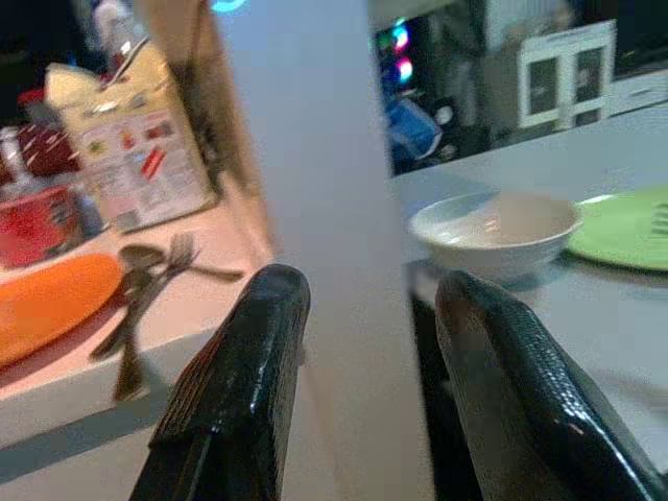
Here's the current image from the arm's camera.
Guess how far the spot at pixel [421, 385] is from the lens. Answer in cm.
37.6
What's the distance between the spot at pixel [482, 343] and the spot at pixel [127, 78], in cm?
62.5
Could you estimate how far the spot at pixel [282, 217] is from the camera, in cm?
27.5
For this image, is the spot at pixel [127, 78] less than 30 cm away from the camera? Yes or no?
No
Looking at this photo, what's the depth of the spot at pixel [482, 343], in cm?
7.3
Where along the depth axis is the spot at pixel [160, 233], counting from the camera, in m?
0.540
